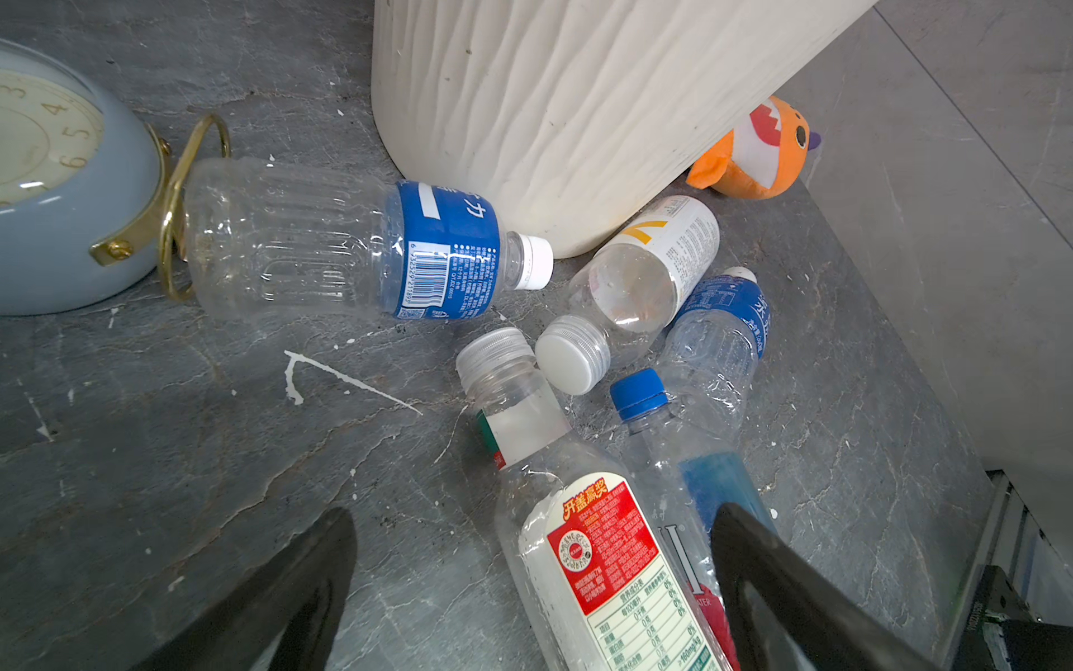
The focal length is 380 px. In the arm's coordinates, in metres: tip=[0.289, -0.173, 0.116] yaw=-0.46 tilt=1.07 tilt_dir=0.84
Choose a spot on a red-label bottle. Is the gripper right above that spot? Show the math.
Red-label bottle: pixel (604, 558)
Where the gripper would land: (435, 548)
Error right in the image ≈ 0.051 m
Error up in the image ≈ -0.005 m
Image right, in the arm's axes = (cos(yaw), sin(yaw)) = (cos(-0.46), sin(-0.46)) = (0.896, -0.444)
Image up, in the arm's axes = (-sin(yaw), cos(yaw)) = (0.444, 0.896)
Move = error right * image right + error up * image up = 0.051 * (0.896, -0.444) + (-0.005) * (0.444, 0.896) = (0.043, -0.027) m
Target = tip + move = (0.289, -0.173) + (0.043, -0.027) = (0.332, -0.200) m
Length of the move = sqrt(0.043^2 + (-0.027)^2) = 0.051 m
Lined up (within 0.02 m)? 0.051 >= 0.02, so no
